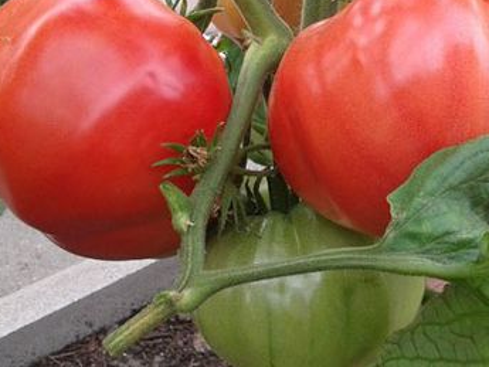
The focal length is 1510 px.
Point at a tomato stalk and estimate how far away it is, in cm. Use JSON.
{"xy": [271, 272], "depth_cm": 47.9}
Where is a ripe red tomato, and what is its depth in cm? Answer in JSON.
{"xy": [445, 91], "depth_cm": 49.8}
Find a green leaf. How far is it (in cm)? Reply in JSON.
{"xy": [462, 199], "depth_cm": 49.8}
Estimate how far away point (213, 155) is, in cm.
52.0
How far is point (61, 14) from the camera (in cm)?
52.7
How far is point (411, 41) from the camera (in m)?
0.50
